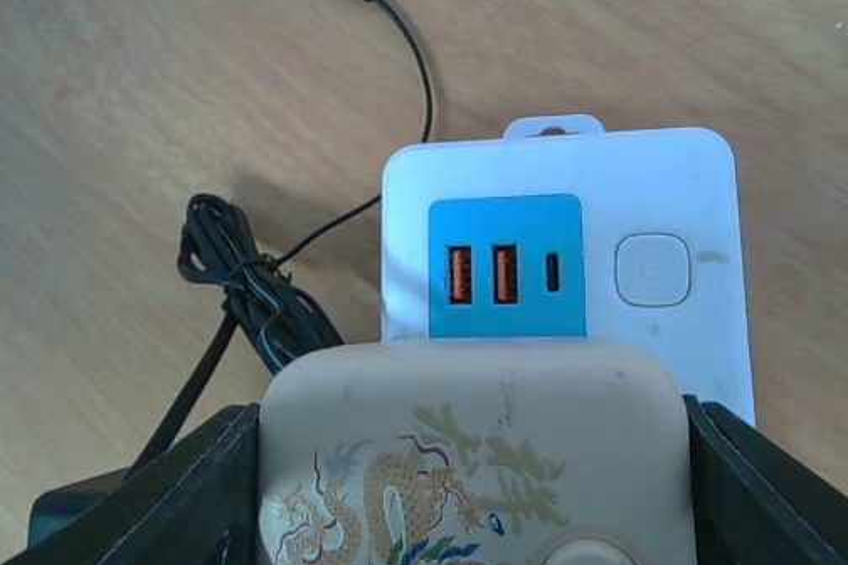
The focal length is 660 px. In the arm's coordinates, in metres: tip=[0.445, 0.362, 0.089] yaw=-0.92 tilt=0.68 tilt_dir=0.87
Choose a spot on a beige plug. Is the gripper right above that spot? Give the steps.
Beige plug: pixel (471, 480)
Going straight down, the gripper lands at: (470, 439)
Offset right in the picture ~ 0.003 m
Offset up in the picture ~ -0.002 m
Picture right, in the arm's axes = (cos(yaw), sin(yaw)) = (cos(-0.92), sin(-0.92)) = (0.606, -0.796)
Picture up, in the arm's axes = (-sin(yaw), cos(yaw)) = (0.796, 0.606)
Move = offset right * picture right + offset up * picture up = 0.003 * (0.606, -0.796) + (-0.002) * (0.796, 0.606) = (0.000, -0.004) m
New position = tip + move = (0.445, 0.362) + (0.000, -0.004) = (0.445, 0.358) m
Length of the move = sqrt(0.000**2 + (-0.004)**2) = 0.004 m
Lined up (within 0.02 m)? 0.004 < 0.02, so yes
